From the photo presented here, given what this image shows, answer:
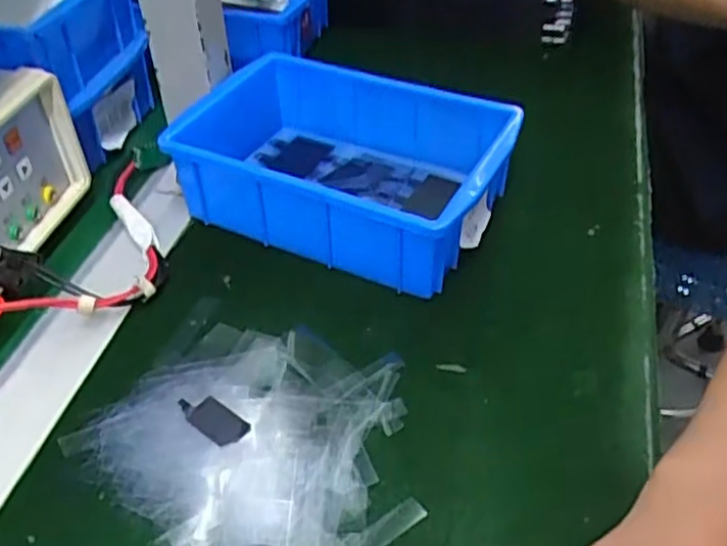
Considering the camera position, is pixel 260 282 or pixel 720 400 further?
pixel 260 282

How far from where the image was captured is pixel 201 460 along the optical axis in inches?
13.86

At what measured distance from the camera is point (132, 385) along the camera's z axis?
39.0 cm

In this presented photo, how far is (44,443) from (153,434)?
0.056 m

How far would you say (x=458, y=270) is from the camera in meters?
0.431

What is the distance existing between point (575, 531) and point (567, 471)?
29mm

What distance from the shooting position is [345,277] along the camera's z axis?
444mm

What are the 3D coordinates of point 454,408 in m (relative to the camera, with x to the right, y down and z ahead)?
(0.047, 0.070, 0.374)

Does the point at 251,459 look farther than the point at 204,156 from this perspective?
No

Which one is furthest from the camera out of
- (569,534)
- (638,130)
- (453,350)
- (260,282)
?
(638,130)

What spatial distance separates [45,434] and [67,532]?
2.35 inches

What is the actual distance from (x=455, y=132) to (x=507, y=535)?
26.3cm

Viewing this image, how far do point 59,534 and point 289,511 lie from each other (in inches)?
4.14

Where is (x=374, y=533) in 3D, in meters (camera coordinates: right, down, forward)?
(0.005, 0.117, 0.327)

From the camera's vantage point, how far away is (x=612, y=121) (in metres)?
0.666

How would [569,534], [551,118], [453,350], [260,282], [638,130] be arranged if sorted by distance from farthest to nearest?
[551,118], [638,130], [260,282], [453,350], [569,534]

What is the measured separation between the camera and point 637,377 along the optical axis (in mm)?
384

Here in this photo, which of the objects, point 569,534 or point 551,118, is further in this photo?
point 551,118

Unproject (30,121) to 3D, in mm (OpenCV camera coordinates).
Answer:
(-200, -91, 431)

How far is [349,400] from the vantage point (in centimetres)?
37.9

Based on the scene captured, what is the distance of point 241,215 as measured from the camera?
45.4 centimetres

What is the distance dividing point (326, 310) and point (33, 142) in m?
0.204

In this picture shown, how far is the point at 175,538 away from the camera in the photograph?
325mm
